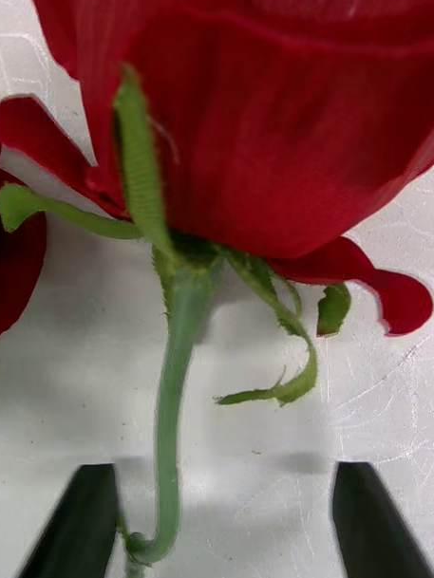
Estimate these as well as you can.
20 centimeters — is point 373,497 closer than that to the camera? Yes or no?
Yes
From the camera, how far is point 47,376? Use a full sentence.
Point 47,376 lies at roughly 10.6 centimeters from the camera.
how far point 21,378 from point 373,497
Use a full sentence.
A straight line from point 21,378 to point 373,497 would be 9.8 centimeters long.
